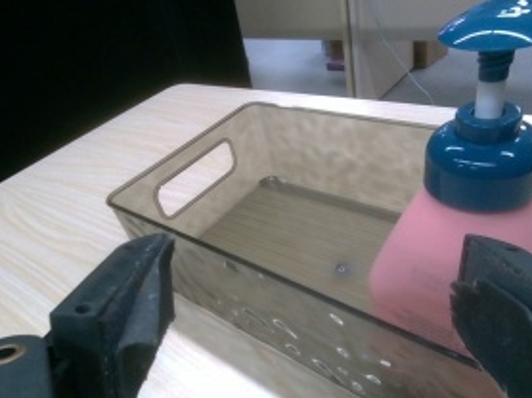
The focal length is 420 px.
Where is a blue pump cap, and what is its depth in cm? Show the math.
Location: (485, 157)
Edges: (485, 119), (485, 211)
Apparent size = 211 - 119 = 92 px
Actual size: about 2.9 cm
Depth = focal length * actual size / apparent size = 420 * 2.9 / 92 = 13.2 cm
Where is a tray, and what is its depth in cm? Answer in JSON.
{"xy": [280, 196], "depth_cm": 37.1}
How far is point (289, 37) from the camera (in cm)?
183.0
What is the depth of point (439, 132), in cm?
14.3
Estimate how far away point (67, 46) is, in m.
1.071
